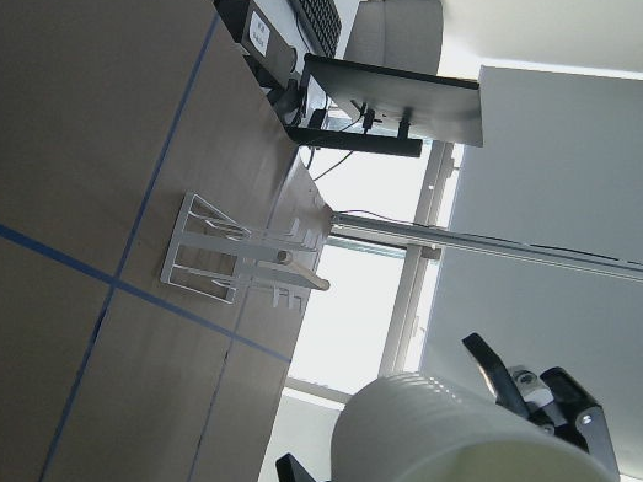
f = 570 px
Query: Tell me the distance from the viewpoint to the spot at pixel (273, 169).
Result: About 1.09m
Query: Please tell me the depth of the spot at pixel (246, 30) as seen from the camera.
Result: About 0.96m
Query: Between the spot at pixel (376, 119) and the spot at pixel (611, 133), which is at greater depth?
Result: The spot at pixel (611, 133)
